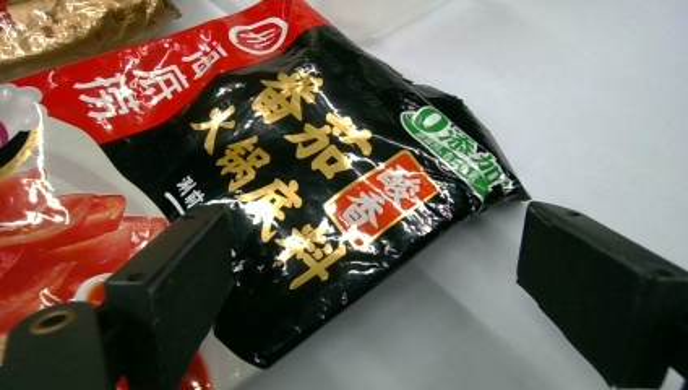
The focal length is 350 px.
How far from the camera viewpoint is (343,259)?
97 mm

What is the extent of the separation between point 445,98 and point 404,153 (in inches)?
1.93

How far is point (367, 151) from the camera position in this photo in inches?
4.31

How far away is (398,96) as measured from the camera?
4.88 inches

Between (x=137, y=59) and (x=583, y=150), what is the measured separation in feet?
0.646

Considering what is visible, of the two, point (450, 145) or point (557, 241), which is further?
point (450, 145)

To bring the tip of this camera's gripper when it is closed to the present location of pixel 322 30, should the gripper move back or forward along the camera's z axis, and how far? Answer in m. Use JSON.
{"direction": "forward", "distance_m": 0.030}

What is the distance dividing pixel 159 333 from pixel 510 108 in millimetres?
176

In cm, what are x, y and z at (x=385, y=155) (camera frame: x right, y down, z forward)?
(1.3, -1.2, 11.0)

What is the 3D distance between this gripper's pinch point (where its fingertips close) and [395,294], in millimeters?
31

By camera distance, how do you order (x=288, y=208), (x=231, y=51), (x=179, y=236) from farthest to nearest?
(x=231, y=51), (x=288, y=208), (x=179, y=236)

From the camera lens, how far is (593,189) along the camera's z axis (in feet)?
0.485

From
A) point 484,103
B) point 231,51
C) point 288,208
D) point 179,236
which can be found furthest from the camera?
point 484,103

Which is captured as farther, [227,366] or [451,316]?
[451,316]

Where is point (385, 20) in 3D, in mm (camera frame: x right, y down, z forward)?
(25, -103, 208)

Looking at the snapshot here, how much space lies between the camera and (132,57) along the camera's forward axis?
0.463 ft

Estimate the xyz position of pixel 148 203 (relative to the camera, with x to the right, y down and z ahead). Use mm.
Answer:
(-63, 3, 113)

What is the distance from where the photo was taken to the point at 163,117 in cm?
13.2

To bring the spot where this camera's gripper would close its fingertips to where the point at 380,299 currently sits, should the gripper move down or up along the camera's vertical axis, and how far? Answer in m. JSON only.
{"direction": "down", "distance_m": 0.029}

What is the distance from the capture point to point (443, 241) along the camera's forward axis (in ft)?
0.438

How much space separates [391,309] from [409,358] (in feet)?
0.052

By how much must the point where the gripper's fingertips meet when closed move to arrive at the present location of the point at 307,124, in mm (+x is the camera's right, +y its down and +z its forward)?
(-20, -29, 2)

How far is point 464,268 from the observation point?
12.8cm

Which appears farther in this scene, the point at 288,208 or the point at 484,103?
the point at 484,103

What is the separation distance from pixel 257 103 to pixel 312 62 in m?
0.026

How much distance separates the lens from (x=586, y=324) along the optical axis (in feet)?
0.230

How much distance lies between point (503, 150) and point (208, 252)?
0.446 ft
